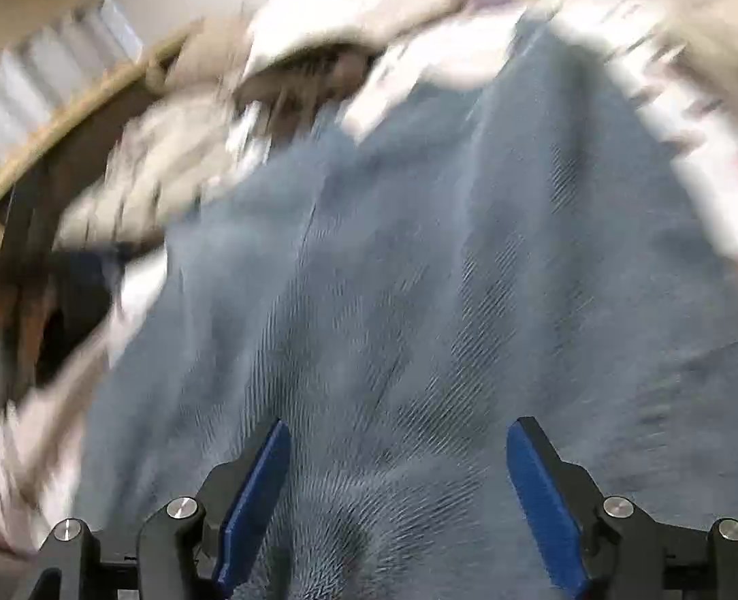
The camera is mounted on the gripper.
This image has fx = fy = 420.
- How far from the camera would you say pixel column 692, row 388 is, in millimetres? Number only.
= 101
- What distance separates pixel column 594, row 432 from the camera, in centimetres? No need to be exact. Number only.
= 11
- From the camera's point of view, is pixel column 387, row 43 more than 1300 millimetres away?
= No
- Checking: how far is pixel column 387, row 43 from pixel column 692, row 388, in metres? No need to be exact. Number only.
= 0.83
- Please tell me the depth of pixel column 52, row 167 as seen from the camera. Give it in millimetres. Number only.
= 772
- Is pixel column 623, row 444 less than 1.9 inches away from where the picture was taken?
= No
